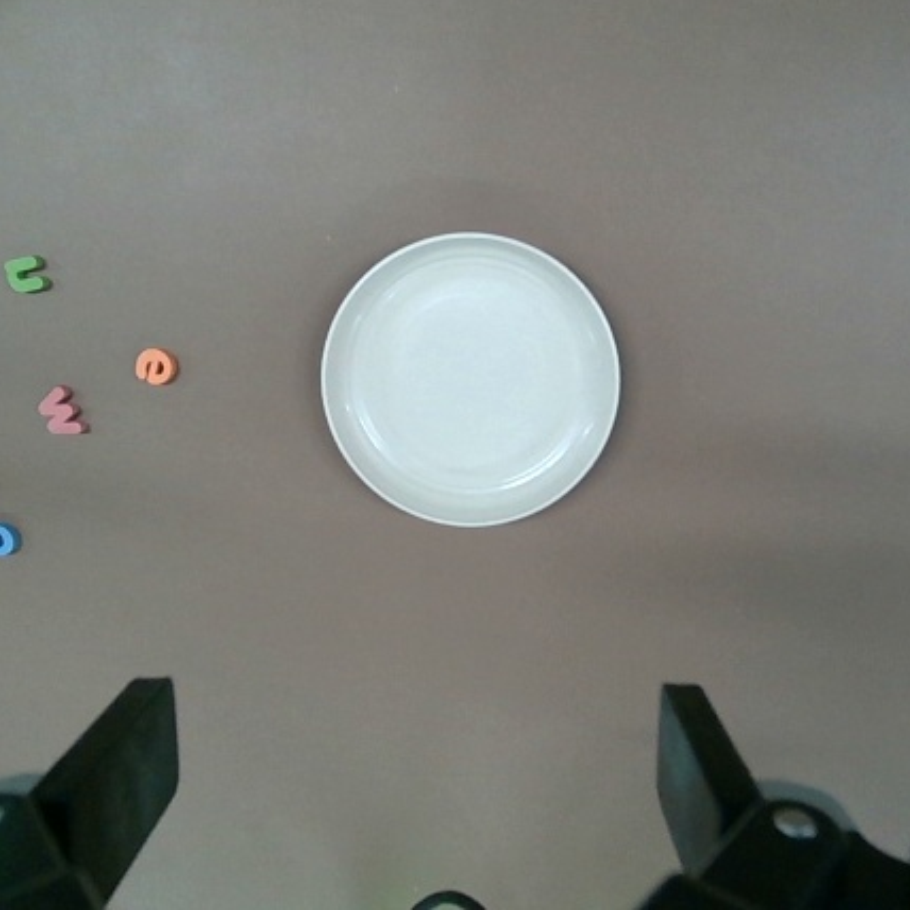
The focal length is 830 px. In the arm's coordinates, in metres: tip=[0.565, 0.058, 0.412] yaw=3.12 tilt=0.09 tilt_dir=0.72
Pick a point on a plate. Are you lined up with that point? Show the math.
Plate: at (470, 366)
Spot straight below the gripper: (497, 385)
Error right in the image ≈ -0.017 m
Error up in the image ≈ 0.013 m
Image right, in the arm's axes = (cos(yaw), sin(yaw)) = (cos(3.12), sin(3.12)) = (-1.000, 0.022)
Image up, in the arm's axes = (-sin(yaw), cos(yaw)) = (-0.022, -1.000)
Move = error right · image right + error up · image up = -0.017 · (-1.000, 0.022) + 0.013 · (-0.022, -1.000) = (0.017, -0.013) m
Target = tip + move = (0.565, 0.058) + (0.017, -0.013) = (0.582, 0.045) m
Distance to move = √(0.017² + (-0.013)²) = 0.021 m
Lined up (within 0.02 m)? 0.021 ≥ 0.02, so no
